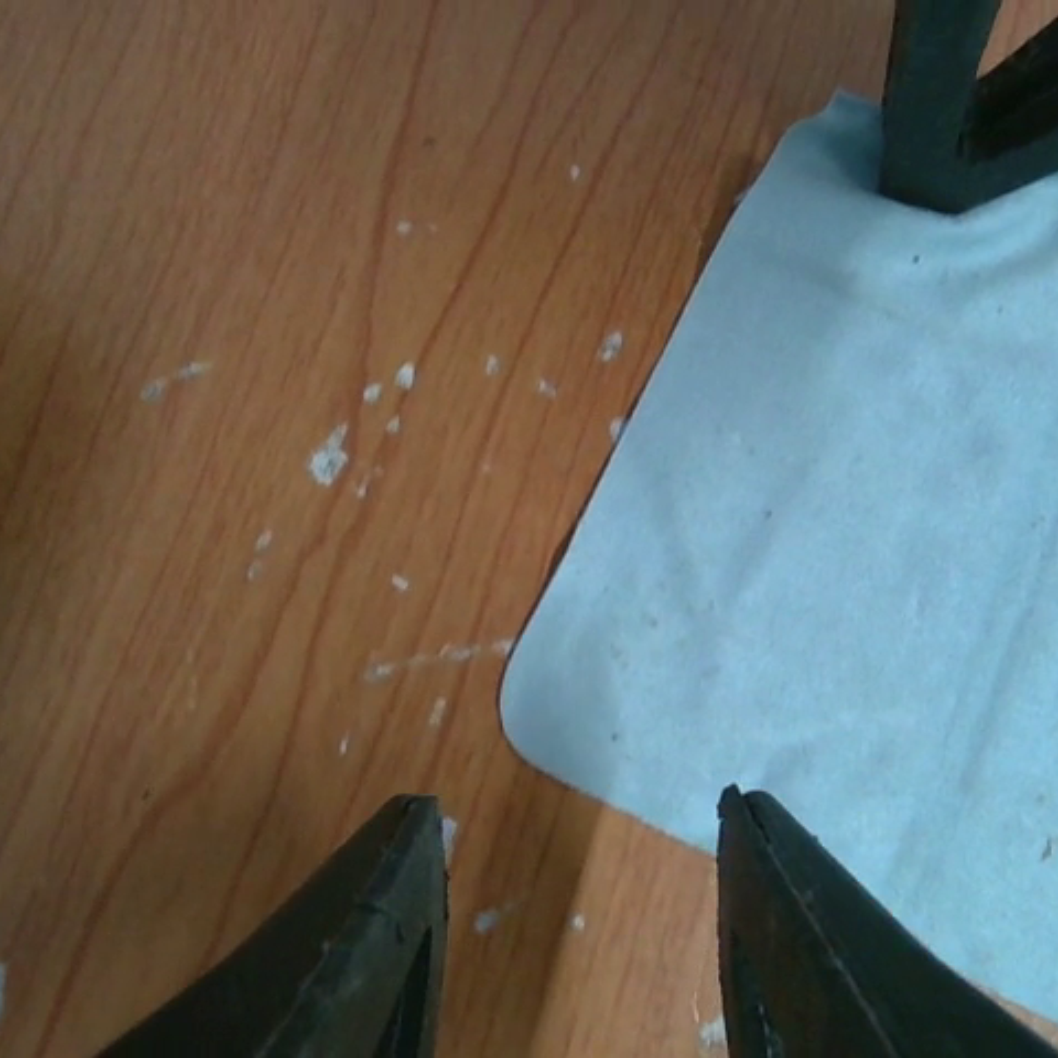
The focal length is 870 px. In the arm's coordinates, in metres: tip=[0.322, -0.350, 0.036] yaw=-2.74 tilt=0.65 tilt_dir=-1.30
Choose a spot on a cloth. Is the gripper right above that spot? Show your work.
Cloth: pixel (920, 567)
Where the gripper would land: (562, 820)
Gap right in the image ≈ 0.055 m
Gap up in the image ≈ 0.037 m
Image right, in the arm's axes = (cos(yaw), sin(yaw)) = (cos(-2.74), sin(-2.74)) = (-0.920, -0.391)
Image up, in the arm's axes = (-sin(yaw), cos(yaw)) = (0.391, -0.920)
Move = gap right * image right + gap up * image up = 0.055 * (-0.920, -0.391) + 0.037 * (0.391, -0.920) = (-0.036, -0.056) m
Target = tip + move = (0.322, -0.350) + (-0.036, -0.056) = (0.286, -0.406) m
Distance to move = sqrt((-0.036)^2 + (-0.056)^2) = 0.067 m
Lined up (within 0.02 m)? 0.067 >= 0.02, so no
